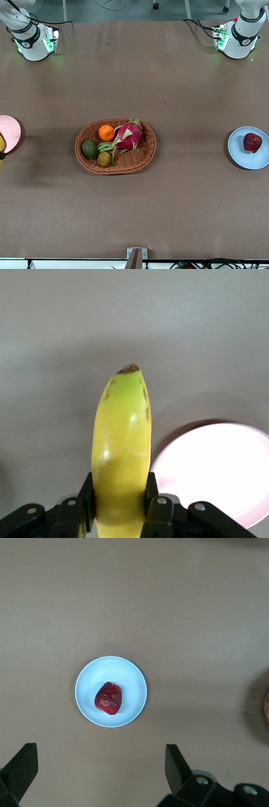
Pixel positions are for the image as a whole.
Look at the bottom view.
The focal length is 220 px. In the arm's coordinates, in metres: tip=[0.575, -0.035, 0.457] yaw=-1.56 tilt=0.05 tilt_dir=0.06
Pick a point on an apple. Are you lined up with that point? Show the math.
Apple: at (109, 697)
Spot straight below the gripper: (111, 693)
Gap right in the image ≈ -0.007 m
Gap up in the image ≈ -0.009 m
Image right, in the arm's axes = (cos(yaw), sin(yaw)) = (cos(-1.56), sin(-1.56)) = (0.011, -1.000)
Image up, in the arm's axes = (-sin(yaw), cos(yaw)) = (1.000, 0.011)
Move = gap right × image right + gap up × image up = -0.007 × (0.011, -1.000) + (-0.009) × (1.000, 0.011) = (-0.009, 0.007) m
Target = tip + move = (0.575, -0.035) + (-0.009, 0.007) = (0.566, -0.028) m
Distance to move = √((-0.009)² + 0.007²) = 0.011 m
Lined up (within 0.02 m)? 0.011 < 0.02, so yes
